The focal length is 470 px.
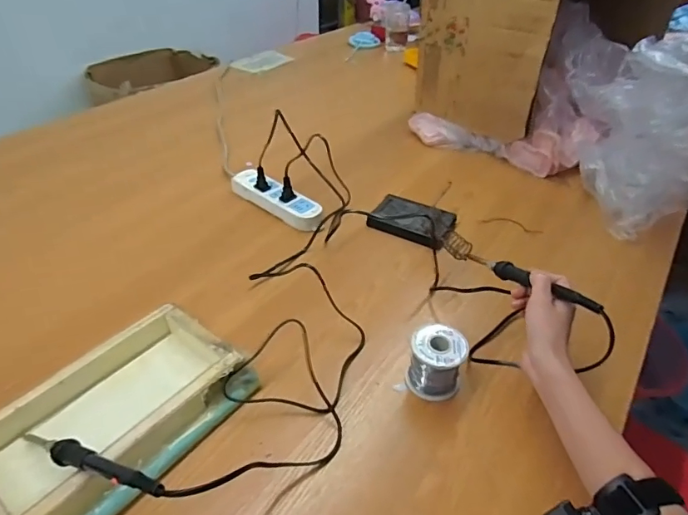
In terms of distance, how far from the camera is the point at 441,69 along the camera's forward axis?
1.016 m

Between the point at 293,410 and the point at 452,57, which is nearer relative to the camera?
the point at 293,410

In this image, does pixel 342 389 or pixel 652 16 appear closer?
pixel 342 389

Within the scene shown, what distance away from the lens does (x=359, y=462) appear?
0.474 meters

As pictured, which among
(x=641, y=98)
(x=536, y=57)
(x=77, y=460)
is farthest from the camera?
(x=536, y=57)

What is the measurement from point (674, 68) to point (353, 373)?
0.552m

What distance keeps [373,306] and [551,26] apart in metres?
0.563

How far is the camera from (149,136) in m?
1.039

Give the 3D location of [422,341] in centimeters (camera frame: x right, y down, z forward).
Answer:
(8.5, 9.2, 51.0)

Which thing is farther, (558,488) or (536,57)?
(536,57)

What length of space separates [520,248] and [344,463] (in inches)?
17.71

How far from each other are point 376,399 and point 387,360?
0.058 metres

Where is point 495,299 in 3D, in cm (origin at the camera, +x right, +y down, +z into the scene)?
(21.3, 5.9, 65.5)

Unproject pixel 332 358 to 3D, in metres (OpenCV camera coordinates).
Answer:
(-0.014, 0.120, 0.555)

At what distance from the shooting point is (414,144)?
1016mm

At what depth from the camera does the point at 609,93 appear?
30.31 inches

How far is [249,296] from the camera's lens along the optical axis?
24.87 inches

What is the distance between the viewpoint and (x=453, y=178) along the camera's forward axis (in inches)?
34.82

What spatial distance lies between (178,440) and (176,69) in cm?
196.4

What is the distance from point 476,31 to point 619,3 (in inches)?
13.59

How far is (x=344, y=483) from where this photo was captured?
457mm

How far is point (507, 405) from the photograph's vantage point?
523mm

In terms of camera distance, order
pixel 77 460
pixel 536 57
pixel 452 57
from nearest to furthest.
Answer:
1. pixel 77 460
2. pixel 536 57
3. pixel 452 57
